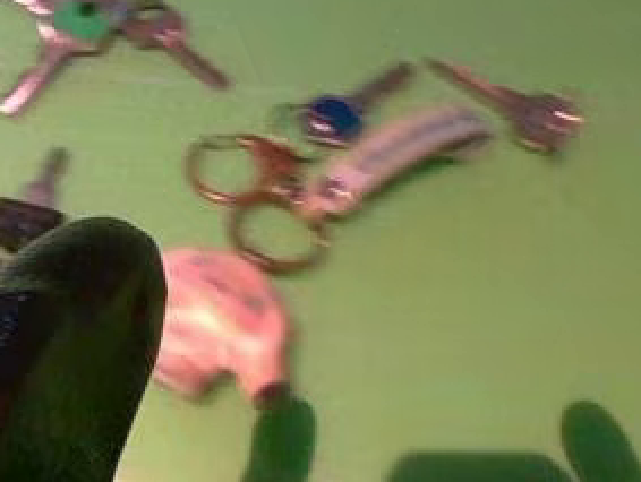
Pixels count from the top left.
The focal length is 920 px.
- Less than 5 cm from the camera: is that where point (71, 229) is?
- no
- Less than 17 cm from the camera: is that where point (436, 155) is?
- no
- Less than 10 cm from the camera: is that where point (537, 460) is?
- no
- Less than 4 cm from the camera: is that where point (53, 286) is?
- no
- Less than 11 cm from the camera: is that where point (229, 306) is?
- no
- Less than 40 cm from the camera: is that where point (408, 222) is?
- yes
